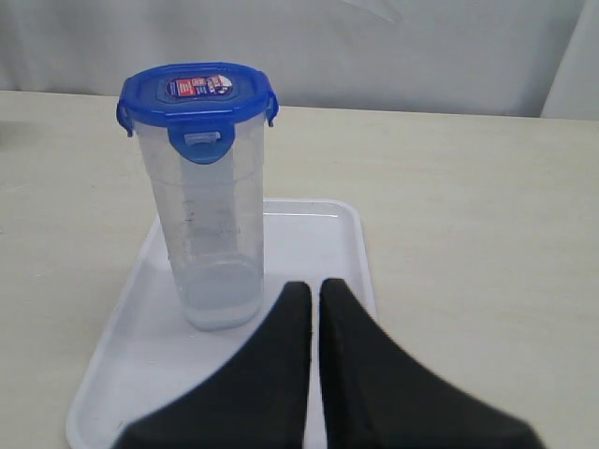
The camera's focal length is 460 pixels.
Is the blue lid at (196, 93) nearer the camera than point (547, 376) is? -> yes
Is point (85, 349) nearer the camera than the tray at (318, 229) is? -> yes
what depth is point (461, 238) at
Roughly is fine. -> approximately 45 cm
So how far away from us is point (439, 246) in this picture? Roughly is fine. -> approximately 44 cm
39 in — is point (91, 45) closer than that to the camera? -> yes
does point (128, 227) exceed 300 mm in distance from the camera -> yes
